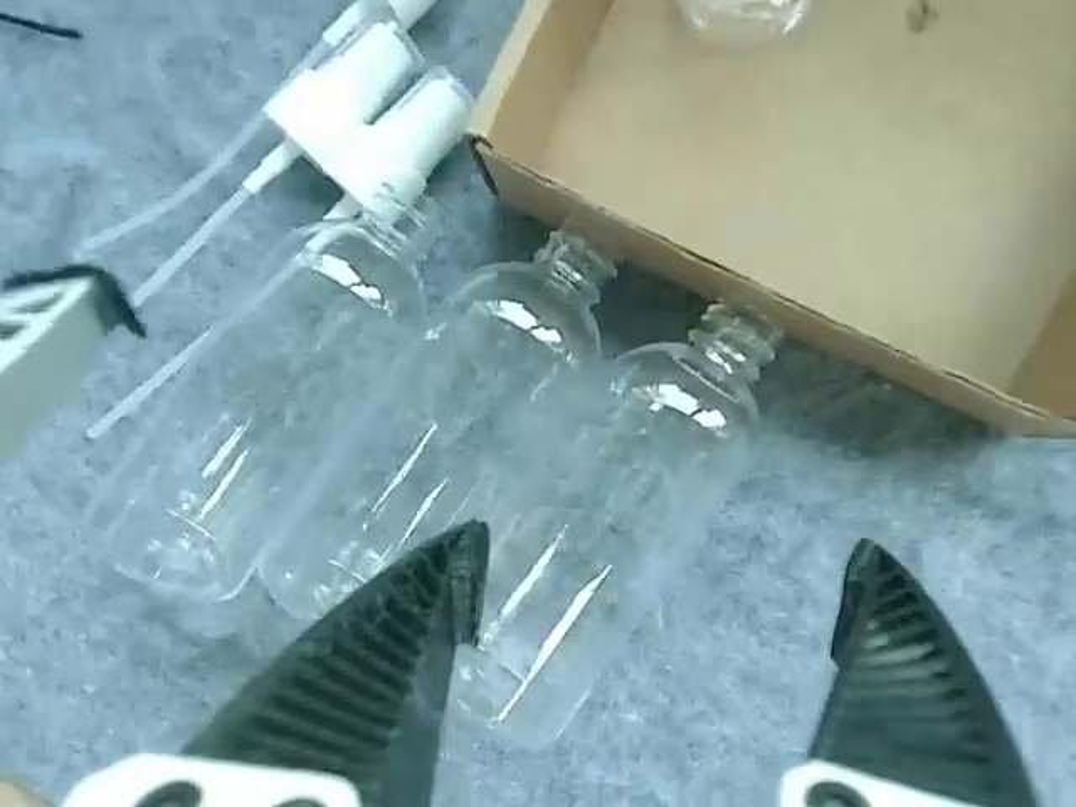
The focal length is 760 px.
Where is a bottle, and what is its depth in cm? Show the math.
Pixel: (589, 545)
Edge pixels: (462, 705), (747, 316)
Size in pixels = sqrt((747 - 462)^2 + (705 - 316)^2) = 482 px
Physical size: about 12.3 cm
Distance from the camera = focal length * physical size / size in pixels = 760 * 12.3 / 482 = 19.4 cm
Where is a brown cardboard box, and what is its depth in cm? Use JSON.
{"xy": [861, 177], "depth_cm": 19.8}
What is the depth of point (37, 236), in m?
0.22
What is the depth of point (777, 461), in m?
0.20
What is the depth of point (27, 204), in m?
0.22
